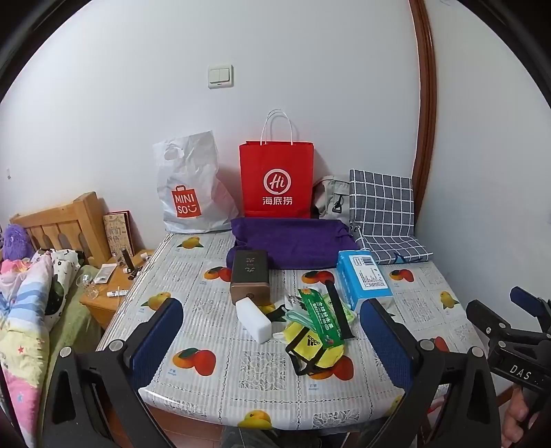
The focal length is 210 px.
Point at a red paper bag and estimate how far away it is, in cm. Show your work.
Pixel: (276, 170)
Opposite edges: (240, 163), (313, 163)
Size in the image = 313 - 240 = 73 px
True size ≈ 22.6 cm
Distance from the camera = focal length × true size / size in the image = 210 × 22.6 / 73 = 65.0 cm
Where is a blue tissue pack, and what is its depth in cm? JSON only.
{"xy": [362, 280], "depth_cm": 42.1}
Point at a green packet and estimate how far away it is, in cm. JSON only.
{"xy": [320, 315], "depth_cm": 35.5}
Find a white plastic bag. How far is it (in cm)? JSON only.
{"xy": [198, 204], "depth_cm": 59.4}
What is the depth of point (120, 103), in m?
0.556
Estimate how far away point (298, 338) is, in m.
0.333
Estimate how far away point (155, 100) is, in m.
0.576
